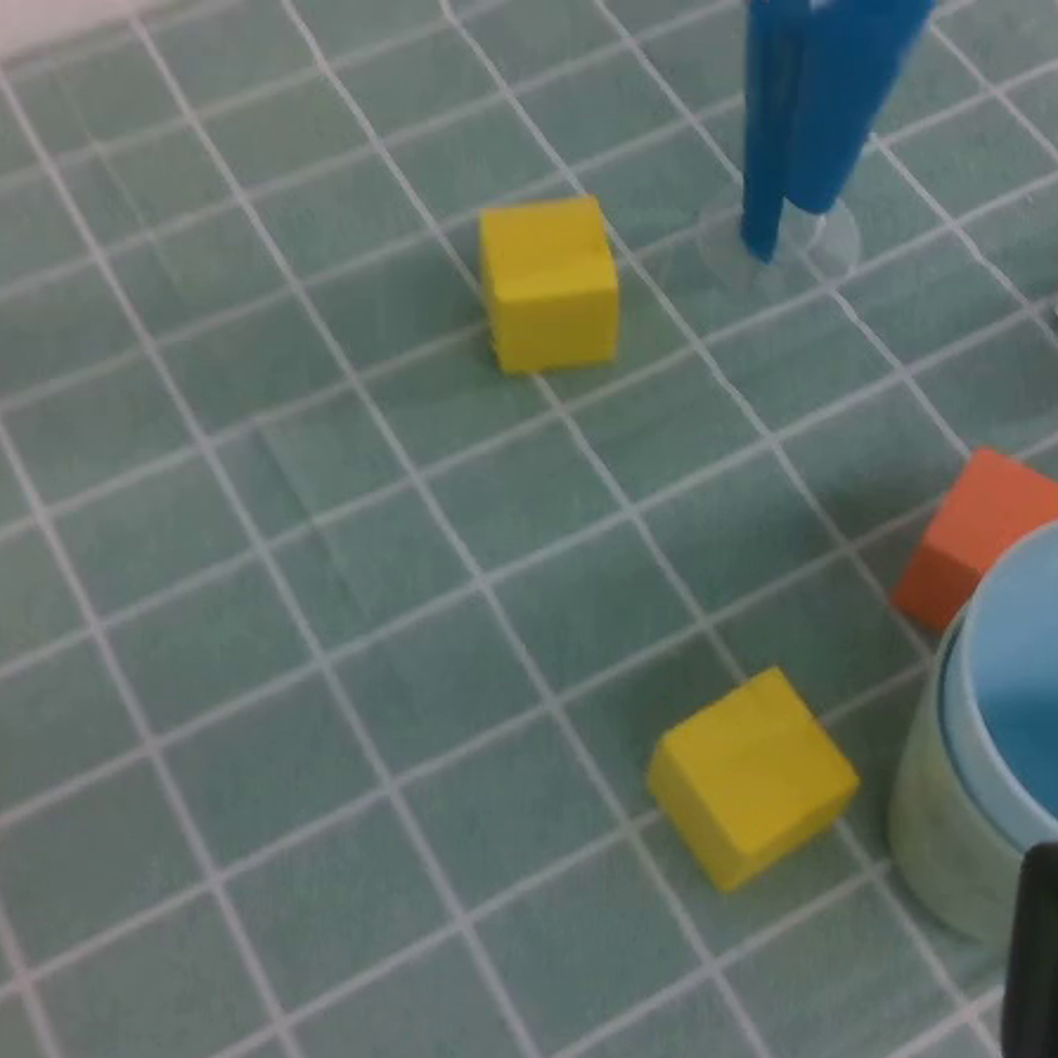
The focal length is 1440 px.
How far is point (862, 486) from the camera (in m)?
0.449
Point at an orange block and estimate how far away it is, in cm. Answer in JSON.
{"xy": [997, 498], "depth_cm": 39.4}
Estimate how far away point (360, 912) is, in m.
0.376
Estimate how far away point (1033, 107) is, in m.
0.539
